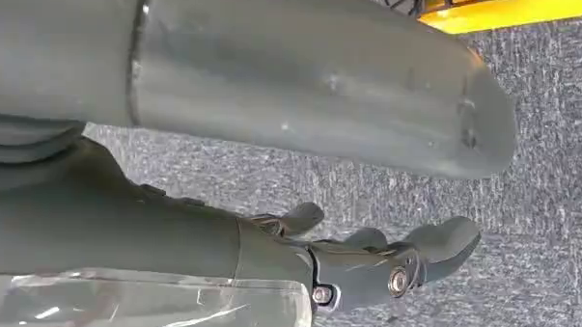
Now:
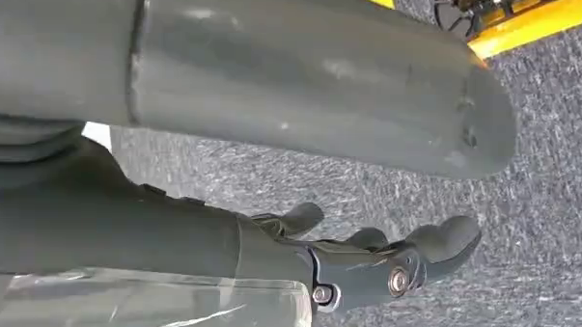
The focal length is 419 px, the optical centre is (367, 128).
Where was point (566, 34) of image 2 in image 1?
[494, 32]
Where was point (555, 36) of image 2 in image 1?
[485, 32]
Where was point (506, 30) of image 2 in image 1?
[444, 17]
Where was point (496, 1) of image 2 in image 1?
out of view
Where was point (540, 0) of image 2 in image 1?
out of view
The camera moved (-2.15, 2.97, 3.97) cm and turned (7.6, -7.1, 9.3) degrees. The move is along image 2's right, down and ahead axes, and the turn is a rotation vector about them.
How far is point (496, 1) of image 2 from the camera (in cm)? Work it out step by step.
Match in image 1: out of view, so can't triangulate
Depth ≈ 51.1 cm
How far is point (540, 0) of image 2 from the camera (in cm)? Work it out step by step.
Match in image 1: out of view, so can't triangulate
Depth ≈ 51.1 cm
